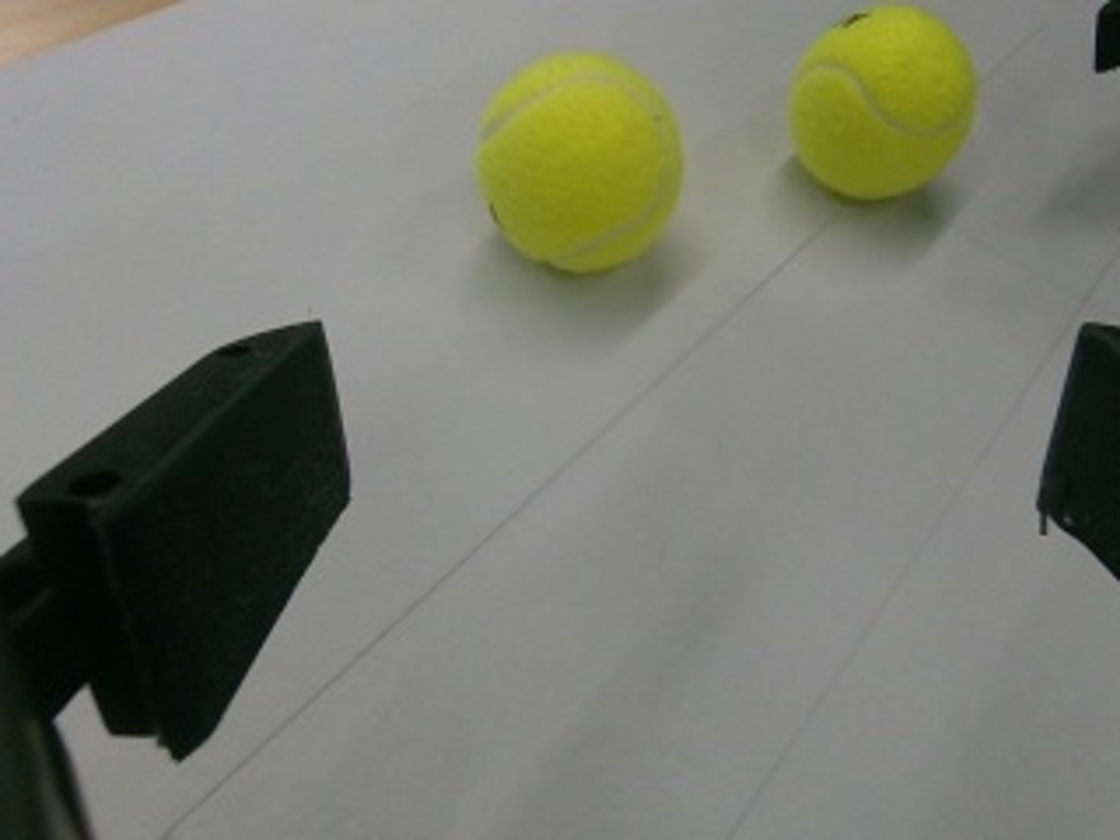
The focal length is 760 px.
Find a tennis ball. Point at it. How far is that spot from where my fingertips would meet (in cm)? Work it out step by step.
Where the fingertips would meet: pixel (680, 387), depth ≈ 10.8 cm
Tennis ball: pixel (579, 148), depth ≈ 21.7 cm
Ahead = object depth - fingertip depth = 21.7 - 10.8 = 10.9 cm
Right of the fingertips ≈ -2.4 cm
Down from the fingertips ≈ -7.3 cm
Total distance = √(ahead² + right² + down²) = √(10.9² + (-2.4)² + (-7.3)²) = 13.3 cm
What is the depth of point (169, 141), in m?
0.289
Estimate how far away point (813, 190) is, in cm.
30.4
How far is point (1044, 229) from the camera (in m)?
0.302
